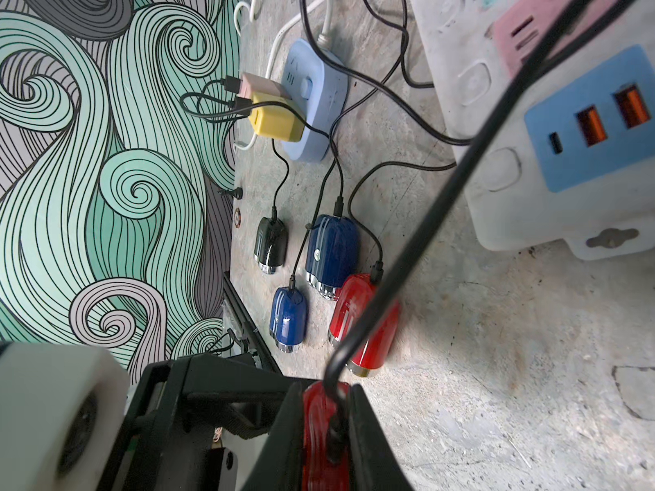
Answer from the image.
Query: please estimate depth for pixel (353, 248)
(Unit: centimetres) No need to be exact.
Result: Around 24 cm.
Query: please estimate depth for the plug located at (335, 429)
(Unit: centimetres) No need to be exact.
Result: Around 8 cm.
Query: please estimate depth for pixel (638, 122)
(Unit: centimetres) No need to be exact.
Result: Around 9 cm.
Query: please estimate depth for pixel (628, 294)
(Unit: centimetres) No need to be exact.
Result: Around 11 cm.
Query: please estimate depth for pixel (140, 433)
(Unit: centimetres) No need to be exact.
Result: Around 12 cm.
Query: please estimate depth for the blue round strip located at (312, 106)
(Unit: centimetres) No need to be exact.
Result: Around 25 cm.
